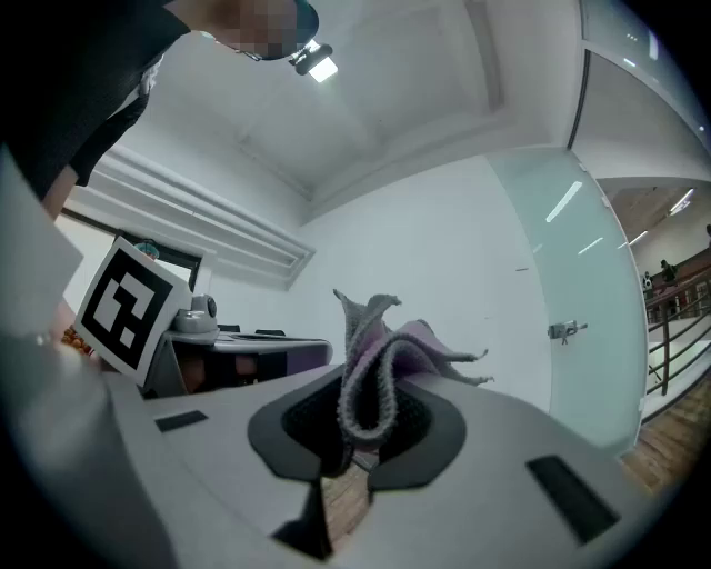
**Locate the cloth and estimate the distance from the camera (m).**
<372, 373>, 0.08 metres

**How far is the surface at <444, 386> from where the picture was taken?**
About 0.07 metres.

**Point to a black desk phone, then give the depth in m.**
I can't tell, because I don't see any black desk phone.

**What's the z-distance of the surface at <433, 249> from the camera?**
1.20 metres, roughly.

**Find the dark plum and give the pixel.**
I can't spot any dark plum.

